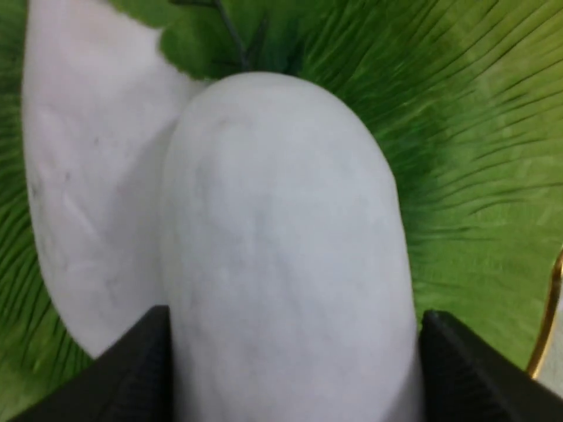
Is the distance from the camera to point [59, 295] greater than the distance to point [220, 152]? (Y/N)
Y
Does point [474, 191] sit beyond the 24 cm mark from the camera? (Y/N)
N
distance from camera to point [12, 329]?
18.8 cm
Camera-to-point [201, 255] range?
8.9 cm
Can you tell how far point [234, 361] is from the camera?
8.6 cm
